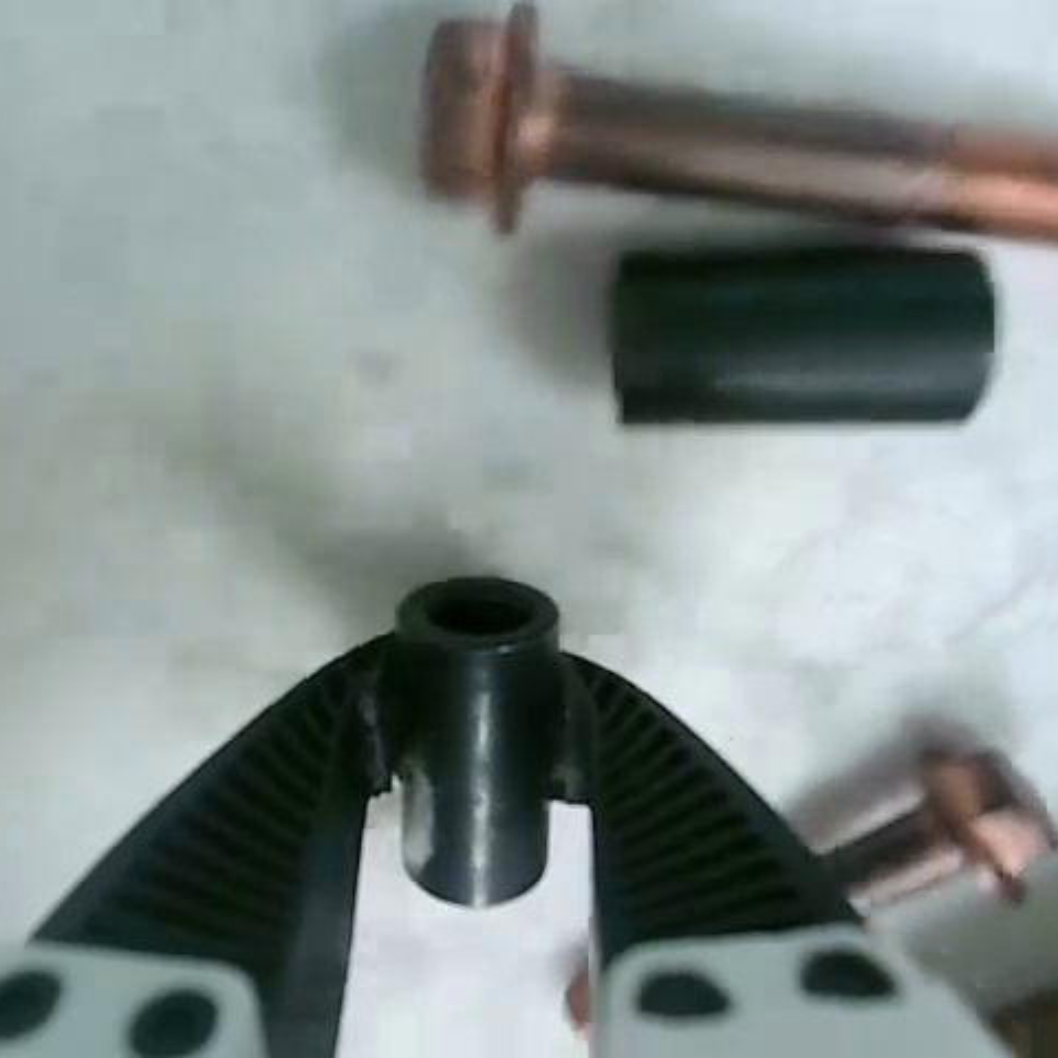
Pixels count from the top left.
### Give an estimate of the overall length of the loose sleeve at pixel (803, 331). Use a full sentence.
The maximum extent of the loose sleeve at pixel (803, 331) is roughly 3.6 centimeters.

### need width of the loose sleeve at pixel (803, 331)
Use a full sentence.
From the image, the width of the loose sleeve at pixel (803, 331) is estimated at 1.7 centimeters.

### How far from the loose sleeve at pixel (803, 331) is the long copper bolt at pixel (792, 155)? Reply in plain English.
Straight-line distance, the long copper bolt at pixel (792, 155) to the loose sleeve at pixel (803, 331): 1.6 centimeters.

